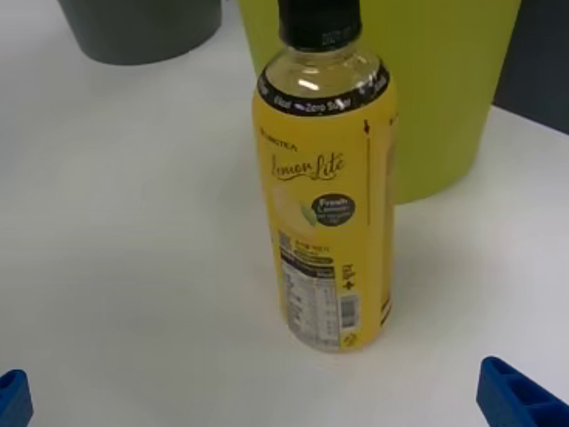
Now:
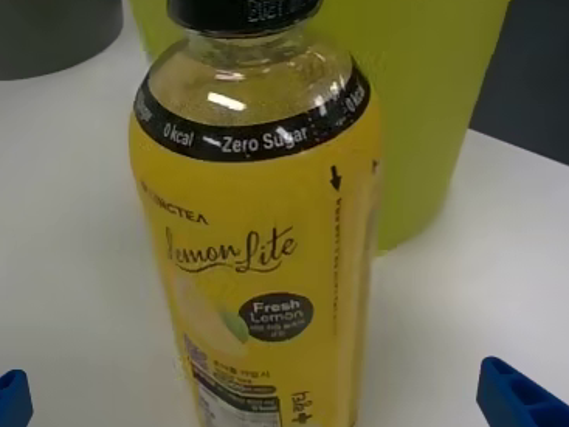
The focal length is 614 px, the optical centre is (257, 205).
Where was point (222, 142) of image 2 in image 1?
[305, 106]
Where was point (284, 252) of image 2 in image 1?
[338, 168]
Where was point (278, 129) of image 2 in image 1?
[336, 100]
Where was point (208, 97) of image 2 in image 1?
[299, 82]
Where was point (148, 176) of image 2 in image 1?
[264, 124]
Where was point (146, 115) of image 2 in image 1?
[264, 91]
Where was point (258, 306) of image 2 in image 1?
[322, 202]
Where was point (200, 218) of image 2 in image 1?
[293, 147]
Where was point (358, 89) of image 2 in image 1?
[382, 78]
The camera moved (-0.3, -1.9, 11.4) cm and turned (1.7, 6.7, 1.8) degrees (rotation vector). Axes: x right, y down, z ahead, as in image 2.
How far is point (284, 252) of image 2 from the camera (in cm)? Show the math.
In image 1: (338, 168)
Lens distortion: small
Without the rotation = (338, 168) rotated by (-1.7, -6.7, -1.8) degrees = (265, 185)
Parallax in y = 185 - 252 = -67 px
Pixels from centre = 185 - 205 = -20 px
Depth = (focal length * move down - pixels from centre * move ahead) / parallax = (614 * (-1.9) - (-20) * 11.4) / (-67) = (-1166.6 - (-228)) / (-67) = -938.6 / (-67) = 14.0 cm
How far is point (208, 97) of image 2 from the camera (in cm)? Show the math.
In image 1: (299, 82)
Lens distortion: small
Without the rotation = (299, 82) rotated by (-1.7, -6.7, -1.8) degrees = (224, 101)
Parallax in x = 224 - 208 = 16 px
Pixels from centre = 224 - 257 = -33 px
Depth = (focal length * move right - pixels from centre * move ahead) / parallax = (614 * (-0.3) - (-33) * 11.4) / 16 = (-184.2 - (-376.2)) / 16 = 192 / 16 = 12.0 cm
